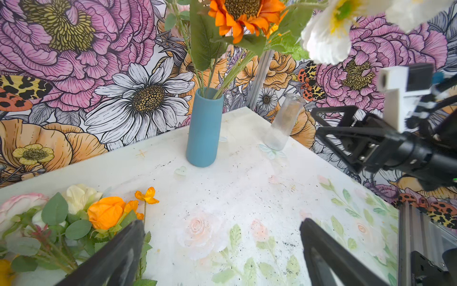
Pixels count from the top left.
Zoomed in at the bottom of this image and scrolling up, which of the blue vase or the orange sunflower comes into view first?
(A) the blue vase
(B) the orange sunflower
(A)
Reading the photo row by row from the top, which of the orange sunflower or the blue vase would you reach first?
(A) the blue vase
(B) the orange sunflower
(B)
